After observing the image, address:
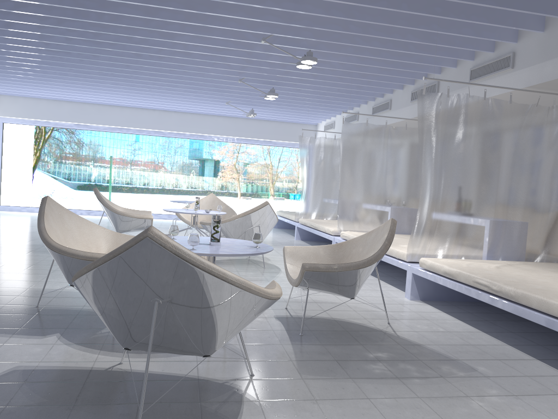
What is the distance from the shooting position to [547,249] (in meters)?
4.61

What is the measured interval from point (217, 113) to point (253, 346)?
8834mm

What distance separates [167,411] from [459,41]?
14.7 ft

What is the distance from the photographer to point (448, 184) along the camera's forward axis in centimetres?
438

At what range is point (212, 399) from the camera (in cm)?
206

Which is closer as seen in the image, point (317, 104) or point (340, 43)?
point (340, 43)

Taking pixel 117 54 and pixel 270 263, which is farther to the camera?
pixel 117 54

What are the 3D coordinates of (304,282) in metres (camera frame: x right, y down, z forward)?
(0.16, 0.46, 3.05)

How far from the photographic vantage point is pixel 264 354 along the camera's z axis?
2.65m

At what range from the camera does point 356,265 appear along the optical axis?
117 inches

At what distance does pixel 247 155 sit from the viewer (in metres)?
13.0

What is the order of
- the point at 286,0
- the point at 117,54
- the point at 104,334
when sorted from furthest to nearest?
the point at 117,54
the point at 286,0
the point at 104,334

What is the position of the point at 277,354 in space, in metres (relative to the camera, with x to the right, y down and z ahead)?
(-0.01, 0.80, 2.68)

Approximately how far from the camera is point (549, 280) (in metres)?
3.38

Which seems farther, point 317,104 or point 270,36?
point 317,104

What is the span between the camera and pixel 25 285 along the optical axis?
3866 mm

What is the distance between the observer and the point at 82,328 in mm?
2888

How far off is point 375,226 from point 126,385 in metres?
4.93

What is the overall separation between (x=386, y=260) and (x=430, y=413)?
282cm

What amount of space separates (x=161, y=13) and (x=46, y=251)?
2.97 meters

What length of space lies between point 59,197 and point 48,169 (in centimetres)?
75

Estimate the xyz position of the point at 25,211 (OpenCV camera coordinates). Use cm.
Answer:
(-551, 5, 1049)

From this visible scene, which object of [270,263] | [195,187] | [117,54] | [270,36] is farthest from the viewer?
[195,187]
